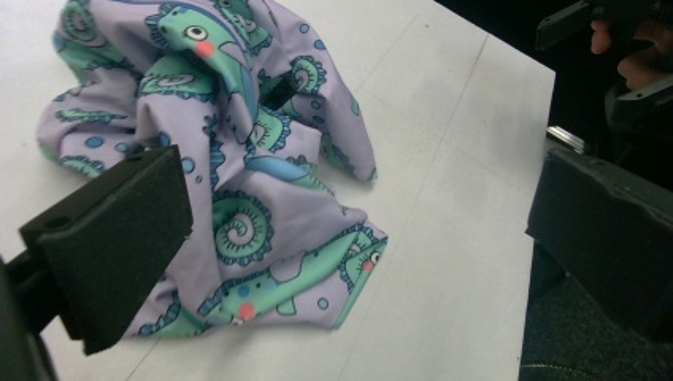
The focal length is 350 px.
A string stretched from the spot at pixel <292, 299> to the cloth located at <262, 173> would measure 7.3 cm.
The camera's distance to the cloth located at <262, 173> comes out to 16.9 cm.
Measured from the camera, the spot at pixel <284, 350> is 18.9 cm away.
Looking through the camera, the spot at pixel <510, 154> is about 34.9 cm away.
The spot at pixel <384, 169> lies at roughly 28.3 cm from the camera.
